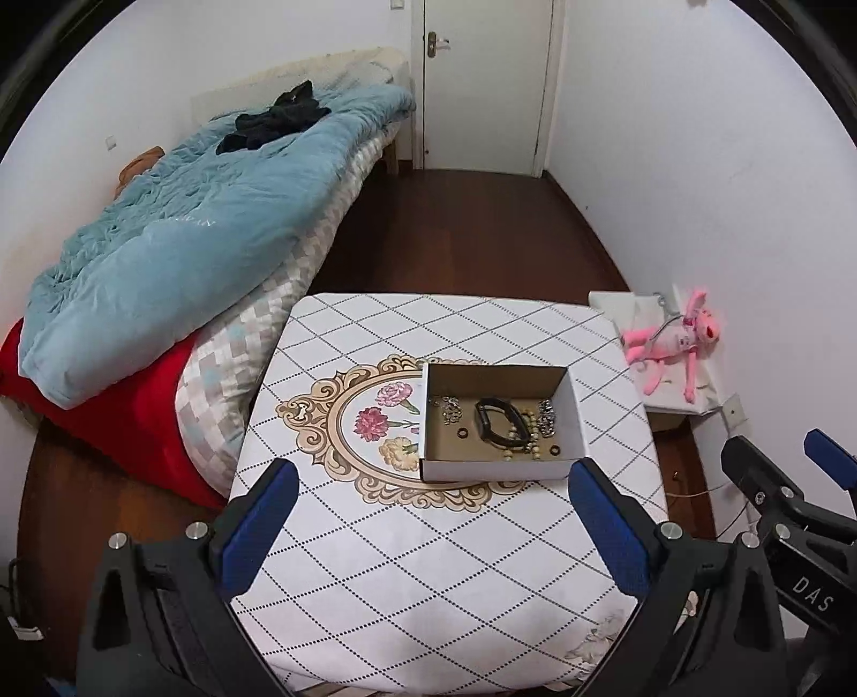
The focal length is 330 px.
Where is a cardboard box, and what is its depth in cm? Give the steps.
Position in the image: (459, 383)
Edge pixels: (503, 365), (503, 481)
Apparent size = 481 − 365 = 116 px
Physical size ≈ 13.5 cm
Distance from the camera = focal length × physical size / apparent size = 330 × 13.5 / 116 = 38.4 cm
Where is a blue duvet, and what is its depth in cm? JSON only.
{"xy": [201, 228], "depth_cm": 41.5}
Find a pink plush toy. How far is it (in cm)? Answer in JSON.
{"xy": [662, 342], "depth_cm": 76.7}
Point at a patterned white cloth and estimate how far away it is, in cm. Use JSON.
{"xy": [391, 581], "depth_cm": 29.2}
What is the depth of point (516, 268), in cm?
133.8
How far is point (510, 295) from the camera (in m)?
1.240
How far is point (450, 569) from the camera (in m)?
0.302
